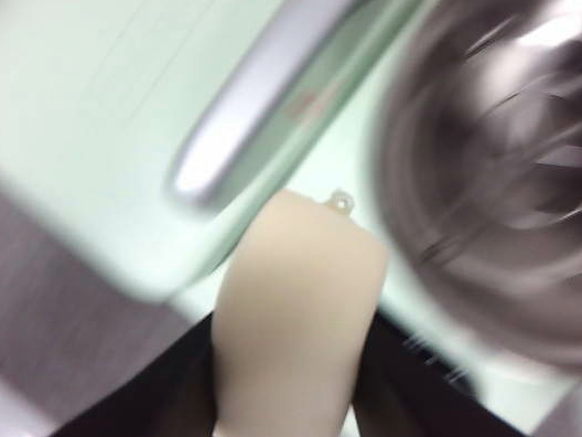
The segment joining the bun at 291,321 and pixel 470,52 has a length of sixteen centimetres.
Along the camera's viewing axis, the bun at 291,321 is ten centimetres out.
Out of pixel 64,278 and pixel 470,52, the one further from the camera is pixel 64,278.
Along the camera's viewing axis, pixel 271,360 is nine centimetres out.
